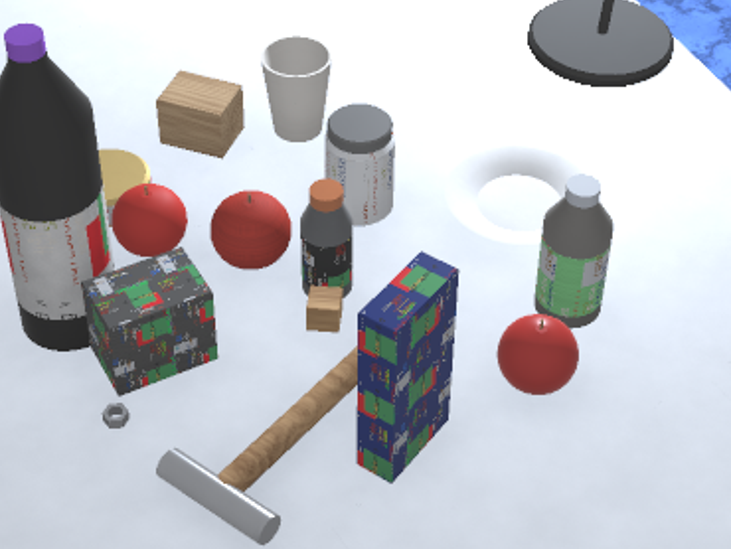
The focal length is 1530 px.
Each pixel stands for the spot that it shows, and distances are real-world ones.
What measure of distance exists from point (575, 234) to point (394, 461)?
0.840 ft

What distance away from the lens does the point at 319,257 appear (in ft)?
4.529

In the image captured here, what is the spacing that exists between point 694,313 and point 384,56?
487mm

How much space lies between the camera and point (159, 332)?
4.293 feet

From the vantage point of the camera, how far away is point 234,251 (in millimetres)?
1409

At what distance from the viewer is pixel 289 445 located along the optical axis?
128.0 centimetres

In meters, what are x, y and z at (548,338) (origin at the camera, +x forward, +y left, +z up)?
(1.301, -0.155, -0.055)

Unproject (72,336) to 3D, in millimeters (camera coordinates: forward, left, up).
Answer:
(1362, 258, -54)

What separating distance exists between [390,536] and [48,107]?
1.421 ft

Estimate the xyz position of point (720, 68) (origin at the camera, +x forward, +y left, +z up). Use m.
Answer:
(2.878, -0.673, 0.392)

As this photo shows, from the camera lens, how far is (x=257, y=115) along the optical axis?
5.305 ft

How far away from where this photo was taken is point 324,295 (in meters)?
1.385

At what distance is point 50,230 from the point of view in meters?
1.272

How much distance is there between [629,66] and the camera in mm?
1658

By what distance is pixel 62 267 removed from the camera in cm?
130.3
